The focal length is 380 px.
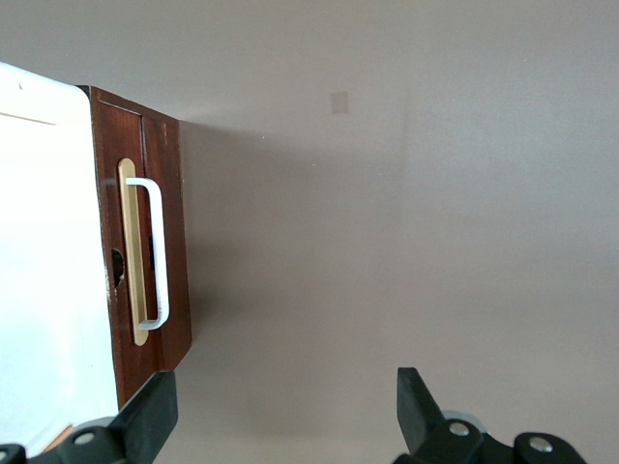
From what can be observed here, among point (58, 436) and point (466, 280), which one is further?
point (466, 280)

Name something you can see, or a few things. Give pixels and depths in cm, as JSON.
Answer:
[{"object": "handle", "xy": [158, 253], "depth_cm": 42.2}]

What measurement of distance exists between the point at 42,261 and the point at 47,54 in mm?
402

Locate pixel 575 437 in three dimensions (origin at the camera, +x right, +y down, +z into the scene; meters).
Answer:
(0.425, 0.323, 0.603)

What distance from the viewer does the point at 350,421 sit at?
611 millimetres

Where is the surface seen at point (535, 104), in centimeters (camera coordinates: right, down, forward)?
(30.9, -18.4, 51.6)

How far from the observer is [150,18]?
513 mm

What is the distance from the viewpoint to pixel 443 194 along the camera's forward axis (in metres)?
0.542

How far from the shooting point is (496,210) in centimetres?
54.3

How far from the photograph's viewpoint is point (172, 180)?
0.514 m

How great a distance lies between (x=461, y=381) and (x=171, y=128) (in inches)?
22.77

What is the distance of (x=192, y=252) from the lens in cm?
56.9

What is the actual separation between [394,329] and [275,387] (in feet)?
0.699

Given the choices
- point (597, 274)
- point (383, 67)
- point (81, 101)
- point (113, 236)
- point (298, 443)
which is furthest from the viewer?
point (298, 443)

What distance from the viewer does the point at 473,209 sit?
0.544 metres

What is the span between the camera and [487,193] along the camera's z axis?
540mm

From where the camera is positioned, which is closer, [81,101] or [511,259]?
[81,101]

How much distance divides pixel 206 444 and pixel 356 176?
1.659ft
